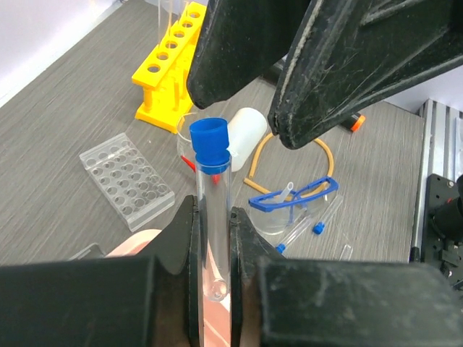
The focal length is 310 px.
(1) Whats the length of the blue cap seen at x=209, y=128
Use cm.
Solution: 1.8 cm.
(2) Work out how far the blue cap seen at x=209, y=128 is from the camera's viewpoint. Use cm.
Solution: 10.0 cm.
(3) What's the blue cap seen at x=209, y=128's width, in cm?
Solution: 1.2 cm.
